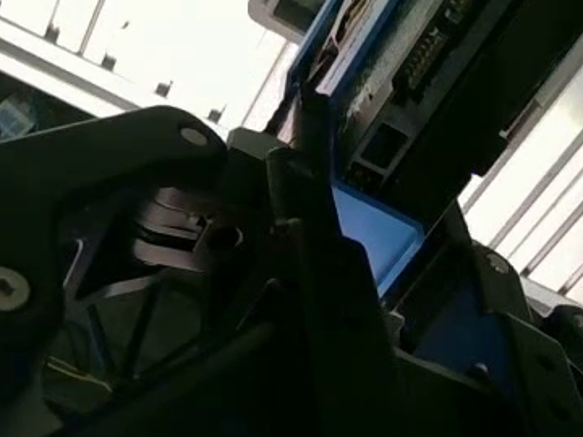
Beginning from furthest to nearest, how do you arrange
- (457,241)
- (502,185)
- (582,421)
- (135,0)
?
1. (502,185)
2. (135,0)
3. (457,241)
4. (582,421)

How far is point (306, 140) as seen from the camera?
0.126 m

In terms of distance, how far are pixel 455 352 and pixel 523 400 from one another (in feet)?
0.088

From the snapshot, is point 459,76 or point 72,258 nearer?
point 72,258

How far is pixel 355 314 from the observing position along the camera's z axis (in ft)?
0.272

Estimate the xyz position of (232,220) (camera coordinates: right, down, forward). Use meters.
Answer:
(-0.010, 0.000, 0.108)

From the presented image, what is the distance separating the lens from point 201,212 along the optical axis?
10.7 cm

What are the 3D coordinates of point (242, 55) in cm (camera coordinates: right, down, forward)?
(-3.3, -11.1, 43.6)

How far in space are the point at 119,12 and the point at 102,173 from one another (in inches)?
14.45

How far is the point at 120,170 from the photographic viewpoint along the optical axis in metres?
0.093

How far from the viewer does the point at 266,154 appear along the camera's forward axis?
11.7cm

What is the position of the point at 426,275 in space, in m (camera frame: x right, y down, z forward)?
(0.028, 0.012, 0.133)

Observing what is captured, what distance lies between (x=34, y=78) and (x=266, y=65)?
160mm

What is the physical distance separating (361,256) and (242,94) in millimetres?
371

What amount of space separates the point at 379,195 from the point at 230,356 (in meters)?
0.059

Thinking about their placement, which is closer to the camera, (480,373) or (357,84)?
(480,373)

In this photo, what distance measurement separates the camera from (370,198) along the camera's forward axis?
0.124 meters

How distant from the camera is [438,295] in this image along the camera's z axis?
128 mm

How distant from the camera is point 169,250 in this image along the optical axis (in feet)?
0.353

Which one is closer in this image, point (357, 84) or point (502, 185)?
point (357, 84)

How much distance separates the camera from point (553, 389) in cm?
8.9

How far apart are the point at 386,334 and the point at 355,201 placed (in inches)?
1.70

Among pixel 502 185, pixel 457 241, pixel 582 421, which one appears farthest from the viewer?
pixel 502 185
